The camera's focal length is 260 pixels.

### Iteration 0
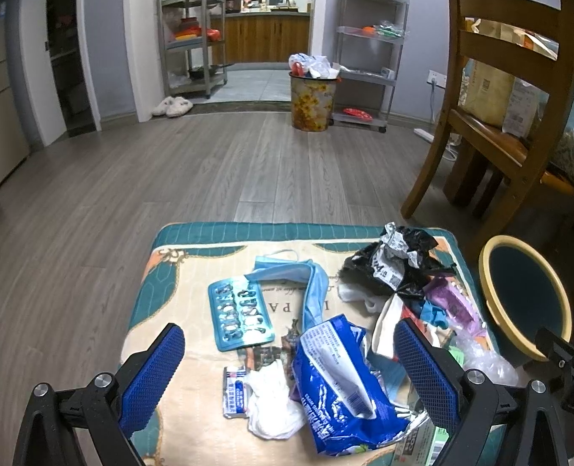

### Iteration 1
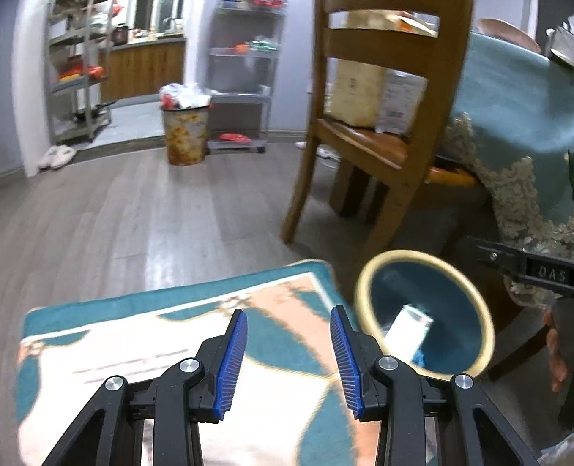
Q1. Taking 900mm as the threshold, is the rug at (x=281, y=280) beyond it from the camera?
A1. No

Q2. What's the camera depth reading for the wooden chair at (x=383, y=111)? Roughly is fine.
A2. Around 485mm

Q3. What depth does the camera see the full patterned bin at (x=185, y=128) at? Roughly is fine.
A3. Around 1054mm

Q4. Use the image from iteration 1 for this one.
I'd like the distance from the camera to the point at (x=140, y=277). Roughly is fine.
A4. Around 627mm

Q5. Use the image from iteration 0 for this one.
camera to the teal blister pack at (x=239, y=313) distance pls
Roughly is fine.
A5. Around 295mm

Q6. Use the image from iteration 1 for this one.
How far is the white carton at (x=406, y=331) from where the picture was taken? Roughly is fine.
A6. Around 468mm

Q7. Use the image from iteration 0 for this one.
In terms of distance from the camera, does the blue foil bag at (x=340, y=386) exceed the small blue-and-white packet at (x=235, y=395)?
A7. No

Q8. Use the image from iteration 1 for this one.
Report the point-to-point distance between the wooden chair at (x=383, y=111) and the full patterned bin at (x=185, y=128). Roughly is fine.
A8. Around 900mm

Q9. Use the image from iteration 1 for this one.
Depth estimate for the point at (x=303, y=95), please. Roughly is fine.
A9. Around 1463mm

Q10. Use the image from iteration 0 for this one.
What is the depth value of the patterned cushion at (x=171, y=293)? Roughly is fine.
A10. Around 315mm

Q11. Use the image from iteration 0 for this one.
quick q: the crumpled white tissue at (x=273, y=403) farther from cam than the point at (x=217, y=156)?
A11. No

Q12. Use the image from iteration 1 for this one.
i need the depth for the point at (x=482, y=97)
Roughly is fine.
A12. Around 352mm

